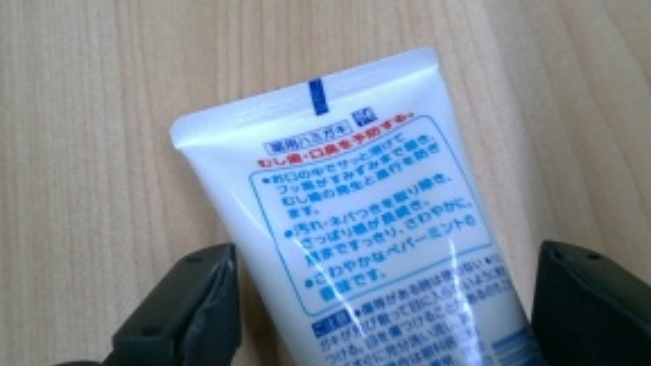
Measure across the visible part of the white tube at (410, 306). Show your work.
Actual size ≈ 4.4 cm
Edge pixels: (291, 352), (507, 270)
Apparent size = √((507 - 291)² + (352 - 270)²) = 231 px
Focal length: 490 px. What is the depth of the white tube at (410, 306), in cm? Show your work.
Distance from the camera = focal length × actual size / apparent size = 490 × 4.4 / 231 = 9.3 cm
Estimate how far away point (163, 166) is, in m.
0.11
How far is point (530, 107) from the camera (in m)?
0.12
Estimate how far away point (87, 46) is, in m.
0.11
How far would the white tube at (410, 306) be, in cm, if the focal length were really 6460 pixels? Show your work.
Distance from the camera = focal length × actual size / apparent size = 6460 × 4.4 / 231 = 123.0 cm
